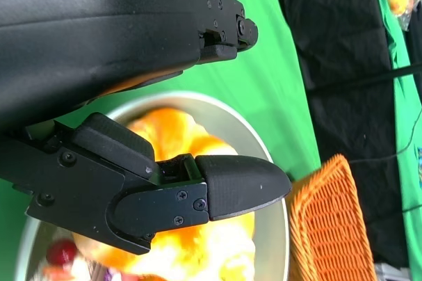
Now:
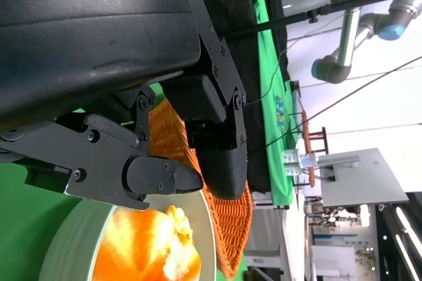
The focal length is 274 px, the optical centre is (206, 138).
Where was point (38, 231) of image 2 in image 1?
out of view
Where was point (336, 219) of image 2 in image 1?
out of view
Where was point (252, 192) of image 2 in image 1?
[379, 263]
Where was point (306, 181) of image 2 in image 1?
out of view
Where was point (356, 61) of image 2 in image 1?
out of view
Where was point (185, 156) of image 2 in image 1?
[300, 277]
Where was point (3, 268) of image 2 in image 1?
out of view
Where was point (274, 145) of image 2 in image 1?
[416, 213]
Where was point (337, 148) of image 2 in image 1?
out of view
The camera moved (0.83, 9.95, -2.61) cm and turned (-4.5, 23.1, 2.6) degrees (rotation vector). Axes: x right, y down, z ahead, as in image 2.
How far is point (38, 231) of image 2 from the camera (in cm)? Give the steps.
In image 1: out of view, so can't triangulate
Depth ≈ 22.6 cm
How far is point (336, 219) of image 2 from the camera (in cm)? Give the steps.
In image 1: out of view, so can't triangulate
Depth ≈ 511.0 cm
